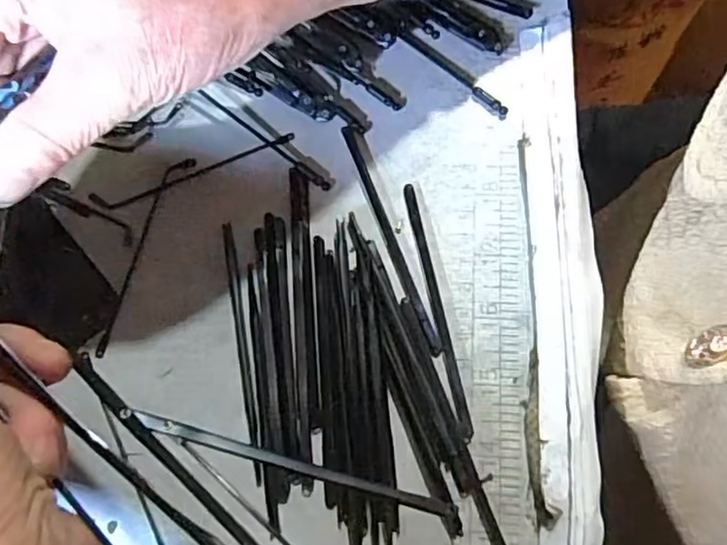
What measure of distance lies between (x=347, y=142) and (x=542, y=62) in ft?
0.295

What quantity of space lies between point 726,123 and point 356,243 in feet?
0.443

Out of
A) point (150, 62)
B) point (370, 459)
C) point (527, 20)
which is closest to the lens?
point (150, 62)

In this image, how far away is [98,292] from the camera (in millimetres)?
259

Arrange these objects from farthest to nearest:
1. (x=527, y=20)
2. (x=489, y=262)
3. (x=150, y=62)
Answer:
1. (x=527, y=20)
2. (x=489, y=262)
3. (x=150, y=62)

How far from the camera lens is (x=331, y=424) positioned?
23.8 centimetres

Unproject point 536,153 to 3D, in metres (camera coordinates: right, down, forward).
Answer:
(0.070, -0.048, 0.264)

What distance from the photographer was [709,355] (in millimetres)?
215

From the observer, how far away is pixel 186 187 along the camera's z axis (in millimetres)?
270

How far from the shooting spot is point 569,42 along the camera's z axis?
0.917 ft

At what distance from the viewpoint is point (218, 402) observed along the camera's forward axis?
0.244 metres

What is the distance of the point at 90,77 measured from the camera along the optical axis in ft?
0.610

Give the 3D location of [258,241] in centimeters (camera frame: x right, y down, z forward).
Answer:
(-4.2, -1.2, 26.1)

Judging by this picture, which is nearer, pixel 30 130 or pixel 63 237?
pixel 30 130

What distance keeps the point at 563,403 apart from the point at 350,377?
0.077 metres

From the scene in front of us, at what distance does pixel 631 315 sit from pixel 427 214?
8.8 centimetres

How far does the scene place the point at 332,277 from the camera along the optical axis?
0.838 feet

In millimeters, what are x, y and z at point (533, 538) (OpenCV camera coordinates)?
(59, 92, 226)

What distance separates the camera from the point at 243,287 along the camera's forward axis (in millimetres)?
256

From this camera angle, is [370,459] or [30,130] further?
[370,459]

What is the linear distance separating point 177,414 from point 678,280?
0.620ft

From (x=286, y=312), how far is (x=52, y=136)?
0.337 ft

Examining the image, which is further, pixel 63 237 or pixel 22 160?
pixel 63 237
